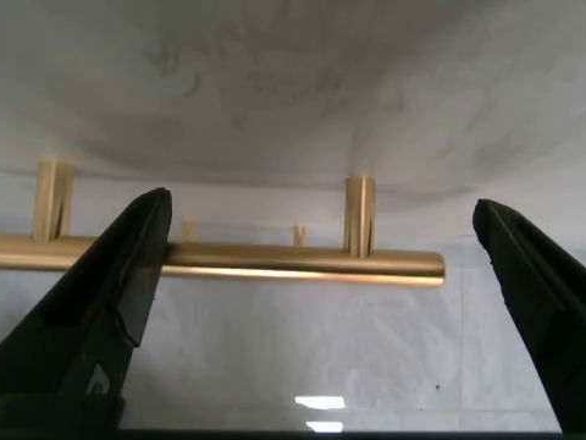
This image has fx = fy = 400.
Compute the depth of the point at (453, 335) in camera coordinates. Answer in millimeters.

518 mm

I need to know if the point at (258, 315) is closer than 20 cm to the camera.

no

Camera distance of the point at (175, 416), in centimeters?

50.2 cm

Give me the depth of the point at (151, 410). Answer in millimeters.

501 mm

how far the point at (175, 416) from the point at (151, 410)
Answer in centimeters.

3.0 cm

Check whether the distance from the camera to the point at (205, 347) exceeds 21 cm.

yes

